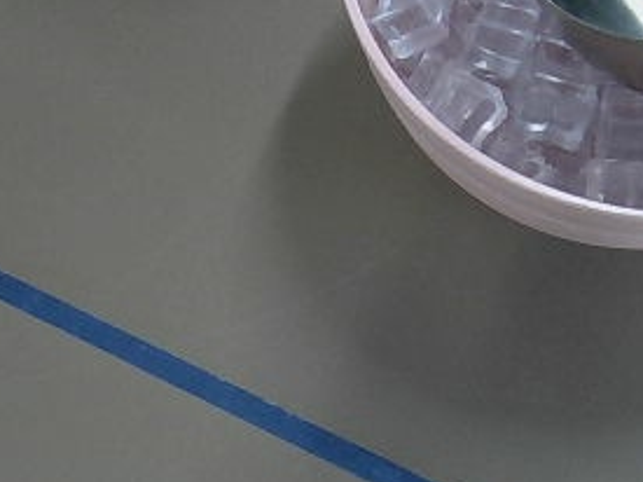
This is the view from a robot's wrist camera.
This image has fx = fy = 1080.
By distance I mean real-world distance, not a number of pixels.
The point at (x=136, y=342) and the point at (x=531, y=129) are 15.9 centimetres apart.
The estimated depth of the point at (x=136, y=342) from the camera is 39.4 centimetres.
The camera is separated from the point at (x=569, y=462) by 36.9 centimetres.
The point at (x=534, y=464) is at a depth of 36.9 centimetres.
